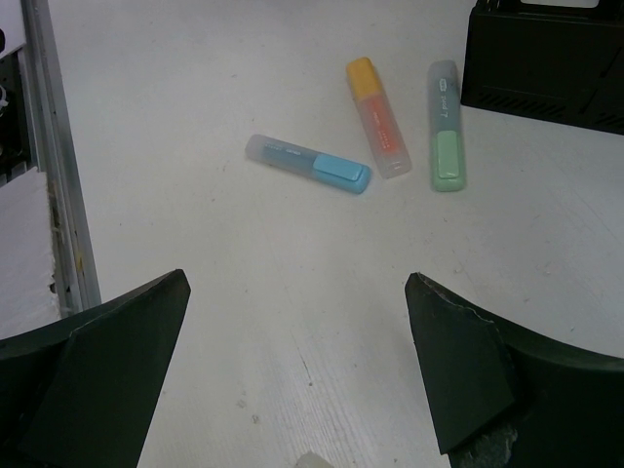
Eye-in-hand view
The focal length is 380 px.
Project the centers of the blue highlighter located at (345, 175) and the green highlighter located at (447, 148) onto the image's horizontal axis. Which end of the resulting interval, right or left, comes from the green highlighter located at (447, 148)?
right

Scanning the image column by column from left to right, which do you reach first, the green highlighter located at (447, 148) or the blue highlighter located at (345, 175)?
the blue highlighter

